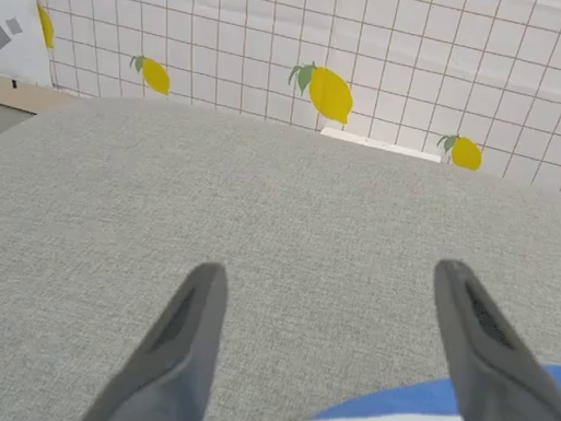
<question>i need the depth for the spot at pixel 393,161</question>
<answer>0.423 metres</answer>
<question>Checking: how far is the spot at pixel 519,225 from my camera right now?</question>
<answer>0.345 metres</answer>
<question>At what distance from the camera does the spot at pixel 81,57 appear?</question>
<answer>1.057 metres</answer>
<question>Determine the additional camera distance of the spot at pixel 166,201 over the spot at pixel 42,370.</question>
<answer>0.111 metres</answer>
